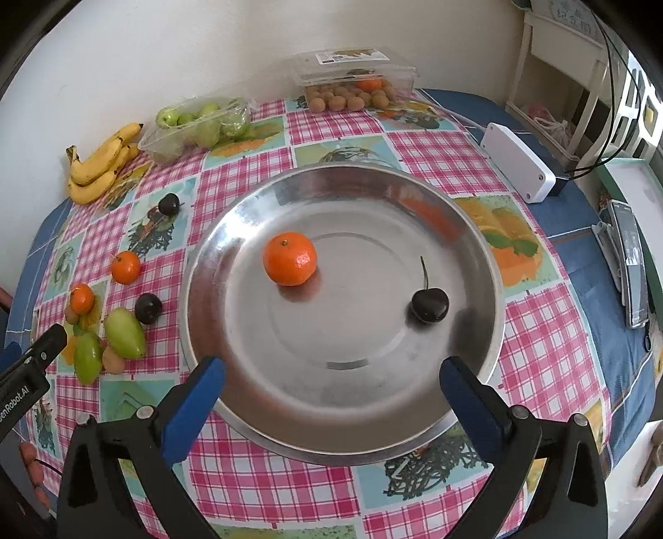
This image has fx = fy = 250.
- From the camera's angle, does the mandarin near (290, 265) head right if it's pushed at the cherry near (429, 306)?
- yes
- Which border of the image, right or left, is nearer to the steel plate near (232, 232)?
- left
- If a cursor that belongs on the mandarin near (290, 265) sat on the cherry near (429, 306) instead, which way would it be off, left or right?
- right
